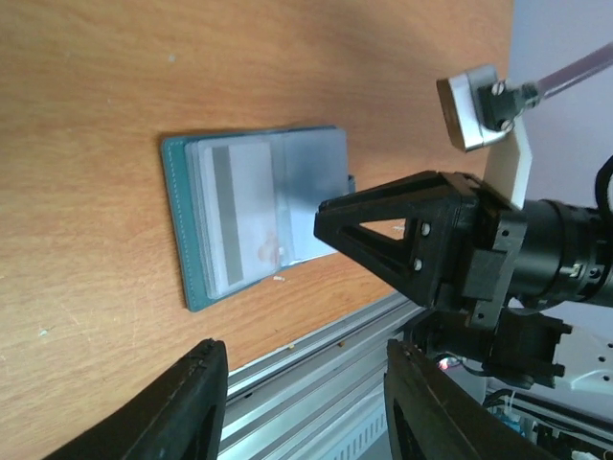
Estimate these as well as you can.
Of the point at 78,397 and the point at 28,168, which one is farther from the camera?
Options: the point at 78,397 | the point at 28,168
the point at 78,397
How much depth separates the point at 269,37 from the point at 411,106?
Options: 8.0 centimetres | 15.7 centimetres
15.7 centimetres
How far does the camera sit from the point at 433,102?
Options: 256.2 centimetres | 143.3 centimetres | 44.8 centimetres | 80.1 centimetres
44.8 centimetres
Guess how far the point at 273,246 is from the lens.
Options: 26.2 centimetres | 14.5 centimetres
26.2 centimetres
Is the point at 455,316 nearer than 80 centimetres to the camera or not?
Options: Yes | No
Yes
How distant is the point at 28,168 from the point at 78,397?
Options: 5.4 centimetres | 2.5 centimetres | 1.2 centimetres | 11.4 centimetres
11.4 centimetres
